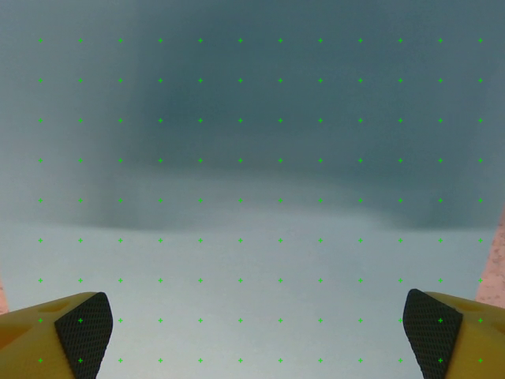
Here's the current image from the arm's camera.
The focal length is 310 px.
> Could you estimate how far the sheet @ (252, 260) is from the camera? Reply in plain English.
The photo places the sheet @ (252, 260) at a depth of 4.9 in.
